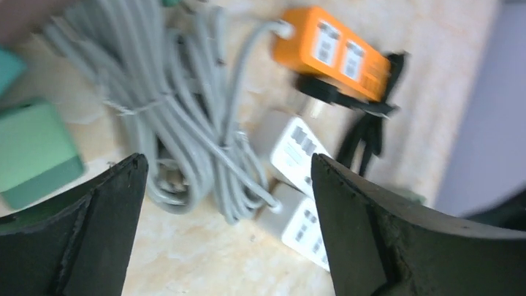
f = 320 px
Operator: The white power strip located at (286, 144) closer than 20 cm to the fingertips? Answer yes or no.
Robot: yes
